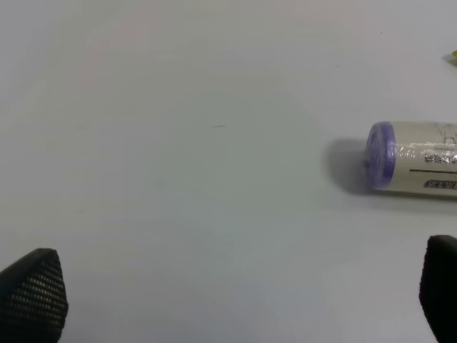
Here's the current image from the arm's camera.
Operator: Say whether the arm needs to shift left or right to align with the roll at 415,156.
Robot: That's right.
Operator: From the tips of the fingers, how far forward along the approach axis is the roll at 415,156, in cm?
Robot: Estimated 23.4 centimetres.
